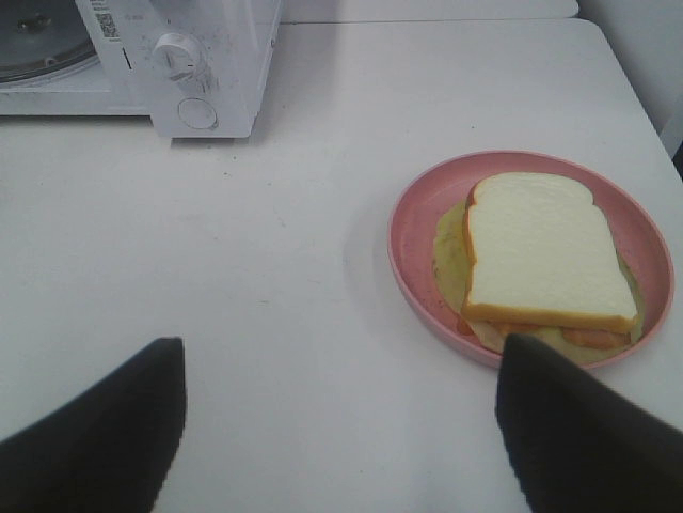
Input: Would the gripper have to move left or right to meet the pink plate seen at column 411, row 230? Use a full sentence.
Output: The side of the gripper that the pink plate seen at column 411, row 230 is on is the right.
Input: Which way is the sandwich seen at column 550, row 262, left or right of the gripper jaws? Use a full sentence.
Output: Aligning the TCP with the sandwich seen at column 550, row 262 requires a shift to the right.
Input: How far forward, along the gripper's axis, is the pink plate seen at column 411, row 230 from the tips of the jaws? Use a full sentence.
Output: Moving straight along its axis, the tool tip reaches the level of the pink plate seen at column 411, row 230 after 32.2 cm.
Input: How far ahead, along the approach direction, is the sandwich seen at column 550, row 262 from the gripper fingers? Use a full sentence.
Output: Measured along the approach axis, the fingertips are short of the sandwich seen at column 550, row 262 by 24.0 cm.
